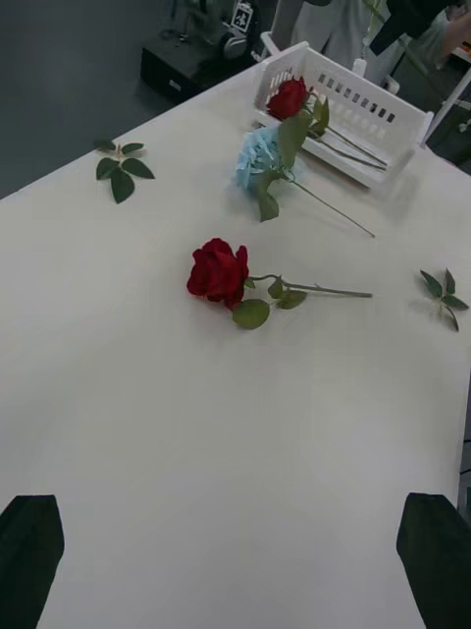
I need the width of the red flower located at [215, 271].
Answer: 2.9 in.
